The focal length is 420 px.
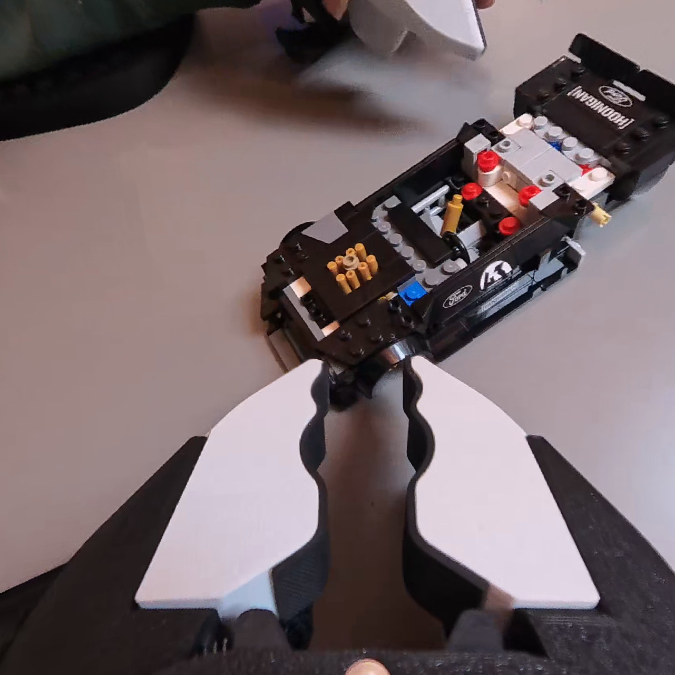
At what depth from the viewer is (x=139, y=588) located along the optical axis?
0.203 ft

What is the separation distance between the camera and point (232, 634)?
0.200 feet

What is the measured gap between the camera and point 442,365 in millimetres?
162

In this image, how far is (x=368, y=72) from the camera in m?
0.26

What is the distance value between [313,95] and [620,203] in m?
0.18

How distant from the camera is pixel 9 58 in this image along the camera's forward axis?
12.49 inches

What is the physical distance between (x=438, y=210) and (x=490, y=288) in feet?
0.15

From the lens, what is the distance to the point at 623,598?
55 millimetres

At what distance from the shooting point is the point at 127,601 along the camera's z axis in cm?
6.0

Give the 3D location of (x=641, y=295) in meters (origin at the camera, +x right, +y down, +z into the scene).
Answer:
(0.113, -0.014, 0.151)

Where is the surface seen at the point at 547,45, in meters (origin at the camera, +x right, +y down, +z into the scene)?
(0.107, -0.142, 0.225)

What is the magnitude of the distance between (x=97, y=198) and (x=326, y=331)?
19.9 cm

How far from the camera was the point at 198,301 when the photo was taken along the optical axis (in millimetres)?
217

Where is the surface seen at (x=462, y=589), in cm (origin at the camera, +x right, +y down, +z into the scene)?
(2.0, 4.0, 6.0)

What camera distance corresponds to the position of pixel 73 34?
0.30 m
